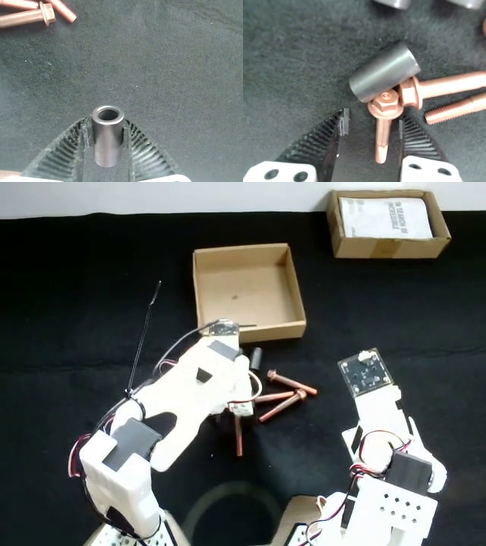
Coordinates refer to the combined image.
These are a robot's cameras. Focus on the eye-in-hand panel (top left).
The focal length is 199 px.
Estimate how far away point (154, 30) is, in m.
0.223
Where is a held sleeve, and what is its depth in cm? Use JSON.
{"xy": [108, 140], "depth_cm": 12.1}
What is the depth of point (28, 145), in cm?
19.0
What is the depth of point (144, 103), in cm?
22.3
